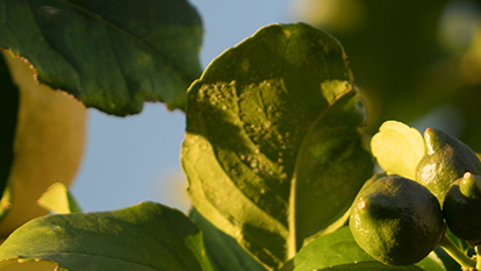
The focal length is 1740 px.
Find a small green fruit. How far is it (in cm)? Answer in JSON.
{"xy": [395, 220], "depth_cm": 38.7}
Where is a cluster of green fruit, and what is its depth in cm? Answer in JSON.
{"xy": [428, 205], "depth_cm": 39.3}
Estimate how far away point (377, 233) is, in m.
0.389
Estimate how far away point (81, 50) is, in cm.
48.2
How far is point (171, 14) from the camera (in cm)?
50.0
